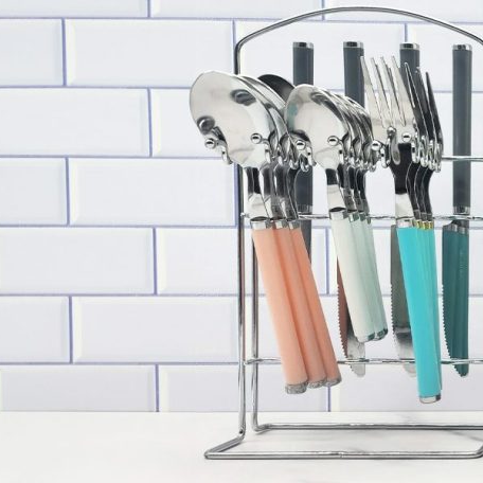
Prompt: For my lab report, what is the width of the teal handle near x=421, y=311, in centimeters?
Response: 1.8

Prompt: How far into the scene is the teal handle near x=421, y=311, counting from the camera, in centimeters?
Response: 84.3

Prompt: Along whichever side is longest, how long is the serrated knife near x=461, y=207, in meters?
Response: 0.214

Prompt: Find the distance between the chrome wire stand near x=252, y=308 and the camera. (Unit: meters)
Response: 0.945

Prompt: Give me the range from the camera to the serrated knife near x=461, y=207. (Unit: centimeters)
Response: 91.5

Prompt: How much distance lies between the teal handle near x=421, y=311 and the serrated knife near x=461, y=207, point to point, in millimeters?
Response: 102

